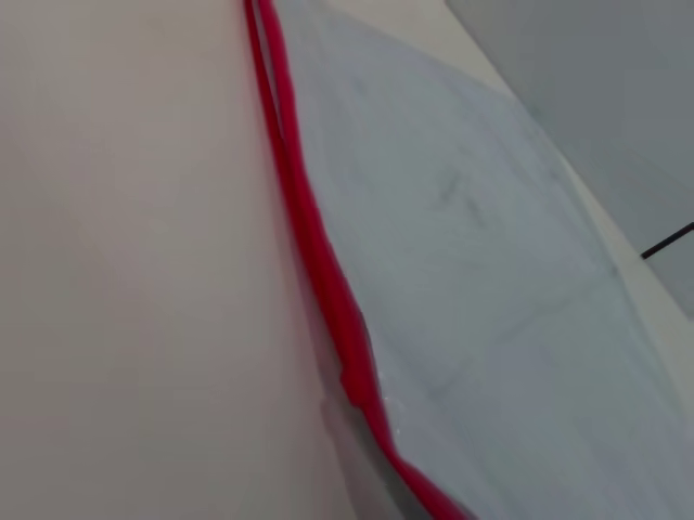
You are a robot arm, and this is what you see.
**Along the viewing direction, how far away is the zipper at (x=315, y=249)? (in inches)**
9.1 inches

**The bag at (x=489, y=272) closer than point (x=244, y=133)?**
No

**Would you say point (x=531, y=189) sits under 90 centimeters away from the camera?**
Yes

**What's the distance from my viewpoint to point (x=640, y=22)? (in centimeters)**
40.3 centimeters

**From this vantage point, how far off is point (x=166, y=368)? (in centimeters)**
17.3 centimeters

